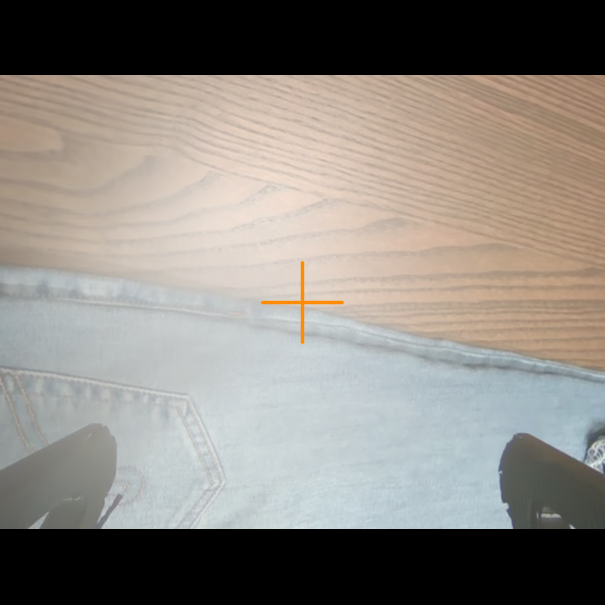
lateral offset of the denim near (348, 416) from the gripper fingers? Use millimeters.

25 to the right

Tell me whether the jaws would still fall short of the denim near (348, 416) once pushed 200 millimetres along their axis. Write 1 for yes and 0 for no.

0

